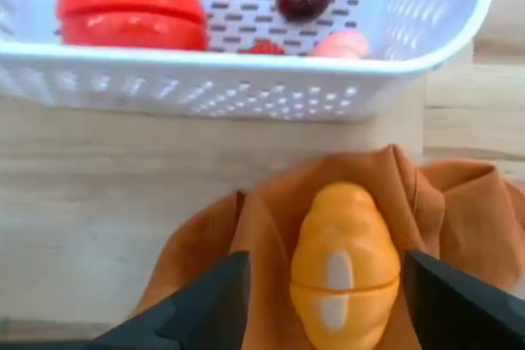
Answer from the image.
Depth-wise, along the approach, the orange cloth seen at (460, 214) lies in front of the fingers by 4.8 centimetres.
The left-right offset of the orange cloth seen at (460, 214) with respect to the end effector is 5.9 centimetres right.
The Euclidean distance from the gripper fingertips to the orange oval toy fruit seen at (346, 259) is 2.4 centimetres.
